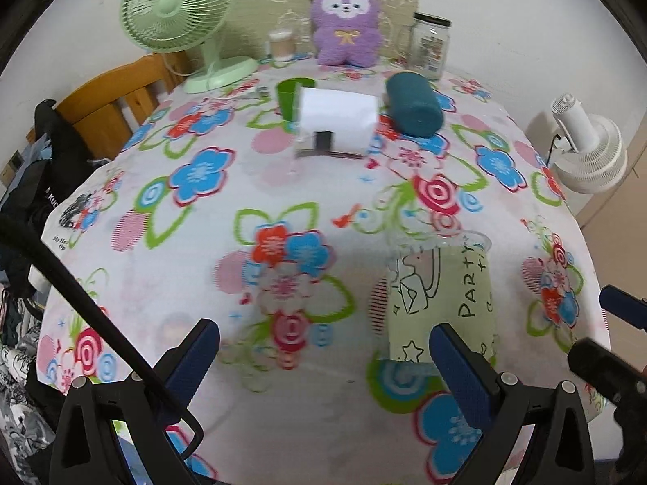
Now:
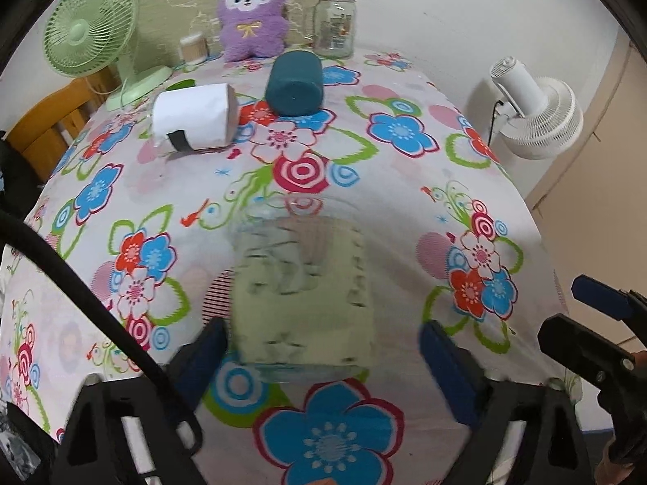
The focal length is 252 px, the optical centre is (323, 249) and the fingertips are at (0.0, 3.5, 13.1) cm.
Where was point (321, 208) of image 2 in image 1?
[460, 229]
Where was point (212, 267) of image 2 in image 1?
[376, 270]
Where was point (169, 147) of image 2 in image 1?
[309, 144]
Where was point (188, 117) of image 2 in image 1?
[339, 120]
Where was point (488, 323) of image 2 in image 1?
[562, 330]
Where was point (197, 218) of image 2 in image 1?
[351, 221]
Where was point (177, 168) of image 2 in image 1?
[312, 167]
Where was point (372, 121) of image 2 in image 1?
[477, 153]
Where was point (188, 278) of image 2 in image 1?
[351, 279]
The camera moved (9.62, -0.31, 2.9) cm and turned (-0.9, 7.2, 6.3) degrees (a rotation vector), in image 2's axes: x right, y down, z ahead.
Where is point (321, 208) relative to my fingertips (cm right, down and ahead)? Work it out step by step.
Same point in image 1: (460, 229)
Lens distortion: too large to triangulate
Depth ≈ 19.2 cm
Right of the camera = (x − centre x) × depth ÷ focal length = (321 − 323) × 19.2 ÷ 252 = -0.2 cm
Down from the camera = (y − centre y) × depth ÷ focal length = (208 − 249) × 19.2 ÷ 252 = -3.1 cm
From the fingertips = (right, down, depth) − fingertips = (-0.2, -3.1, 19.2) − (0.0, 3.5, 13.1) = (-0.2, -6.6, 6.1) cm
Would the fingertips close on that exact spot? no
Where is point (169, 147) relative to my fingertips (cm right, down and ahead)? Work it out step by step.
Same point in image 1: (309, 144)
Lens distortion: too large to triangulate
Depth ≈ 19.6 cm
Right of the camera ≈ -14.9 cm
Down from the camera ≈ -9.9 cm
From the fingertips = (right, down, depth) − fingertips = (-14.9, -9.9, 19.6) − (0.0, 3.5, 13.1) = (-14.9, -13.4, 6.5) cm
Would the fingertips close on that exact spot? no
